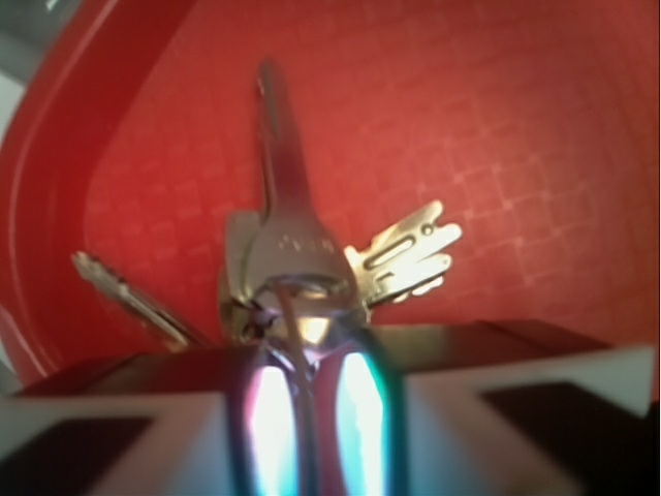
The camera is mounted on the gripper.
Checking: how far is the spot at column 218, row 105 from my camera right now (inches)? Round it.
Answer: 3 inches
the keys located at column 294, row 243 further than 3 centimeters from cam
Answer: yes
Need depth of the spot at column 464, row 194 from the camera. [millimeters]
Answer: 73 millimeters
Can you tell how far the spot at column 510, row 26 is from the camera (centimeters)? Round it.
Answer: 7 centimeters
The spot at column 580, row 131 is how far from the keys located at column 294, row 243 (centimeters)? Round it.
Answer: 7 centimeters
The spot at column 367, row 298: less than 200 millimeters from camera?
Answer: yes
